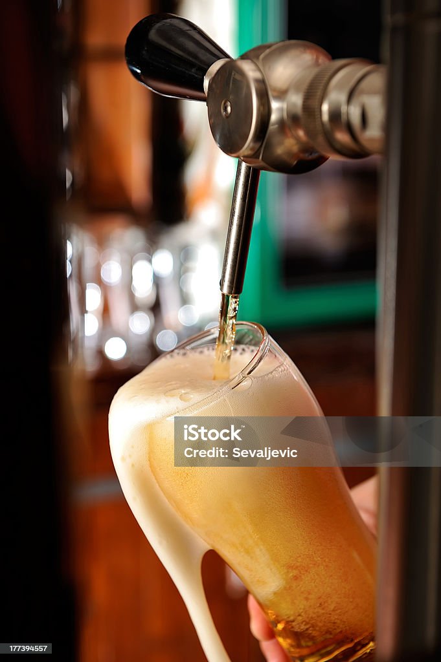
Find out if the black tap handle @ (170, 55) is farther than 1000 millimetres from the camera no
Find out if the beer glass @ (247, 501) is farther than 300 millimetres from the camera yes
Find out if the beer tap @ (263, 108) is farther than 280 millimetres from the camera yes
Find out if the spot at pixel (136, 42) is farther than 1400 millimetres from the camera no
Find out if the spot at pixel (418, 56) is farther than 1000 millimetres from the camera no
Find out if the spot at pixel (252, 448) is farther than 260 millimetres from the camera yes
